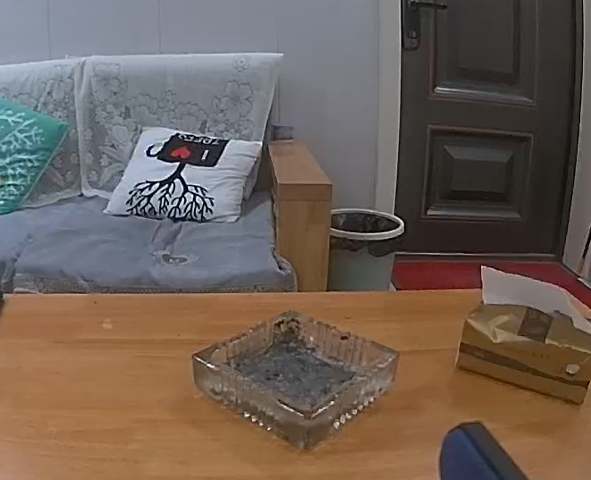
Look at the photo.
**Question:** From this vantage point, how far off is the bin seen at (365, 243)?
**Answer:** 1.58 m

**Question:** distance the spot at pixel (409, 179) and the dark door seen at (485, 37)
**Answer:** 0.68 m

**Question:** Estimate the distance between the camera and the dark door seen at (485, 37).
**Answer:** 2.04 m

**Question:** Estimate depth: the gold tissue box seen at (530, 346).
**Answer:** 0.53 m

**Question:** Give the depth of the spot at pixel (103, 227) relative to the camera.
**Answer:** 1.39 m

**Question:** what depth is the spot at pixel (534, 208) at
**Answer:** 2.29 m

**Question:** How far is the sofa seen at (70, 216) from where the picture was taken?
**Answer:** 1.46 m

